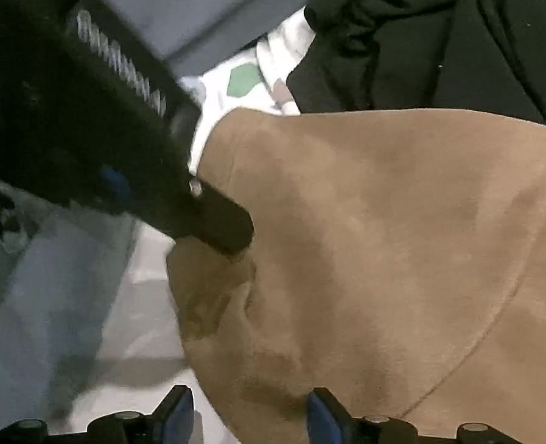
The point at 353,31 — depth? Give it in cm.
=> 30.6 cm.
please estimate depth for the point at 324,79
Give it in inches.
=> Roughly 12.6 in.
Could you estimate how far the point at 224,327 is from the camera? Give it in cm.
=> Roughly 18.9 cm.
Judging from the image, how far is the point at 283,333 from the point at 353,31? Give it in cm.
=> I get 23.0 cm.
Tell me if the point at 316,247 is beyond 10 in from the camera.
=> No
